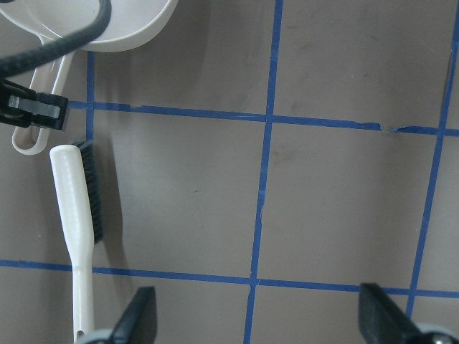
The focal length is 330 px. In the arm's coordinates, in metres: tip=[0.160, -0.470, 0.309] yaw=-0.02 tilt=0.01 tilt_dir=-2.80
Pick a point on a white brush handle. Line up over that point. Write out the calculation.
White brush handle: pixel (66, 155)
Spot straight below the gripper: (242, 191)
Error right in the image ≈ -0.217 m
Error up in the image ≈ 0.058 m
Image right, in the arm's axes = (cos(yaw), sin(yaw)) = (cos(-0.02), sin(-0.02)) = (1.000, -0.020)
Image up, in the arm's axes = (-sin(yaw), cos(yaw)) = (0.020, 1.000)
Move = error right * image right + error up * image up = -0.217 * (1.000, -0.020) + 0.058 * (0.020, 1.000) = (-0.216, 0.062) m
Target = tip + move = (0.160, -0.470) + (-0.216, 0.062) = (-0.056, -0.408) m
Length of the move = sqrt((-0.216)^2 + 0.062^2) = 0.225 m
Already lined up (within 0.02 m)? 0.225 >= 0.02, so no
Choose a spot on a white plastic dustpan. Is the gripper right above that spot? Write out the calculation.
White plastic dustpan: pixel (138, 21)
Spot straight below the gripper: (242, 191)
Error right in the image ≈ -0.134 m
Error up in the image ≈ 0.230 m
Image right, in the arm's axes = (cos(yaw), sin(yaw)) = (cos(-0.02), sin(-0.02)) = (1.000, -0.020)
Image up, in the arm's axes = (-sin(yaw), cos(yaw)) = (0.020, 1.000)
Move = error right * image right + error up * image up = -0.134 * (1.000, -0.020) + 0.230 * (0.020, 1.000) = (-0.129, 0.233) m
Target = tip + move = (0.160, -0.470) + (-0.129, 0.233) = (0.031, -0.237) m
Length of the move = sqrt((-0.129)^2 + 0.233^2) = 0.266 m
Lined up (within 0.02 m)? 0.266 >= 0.02, so no
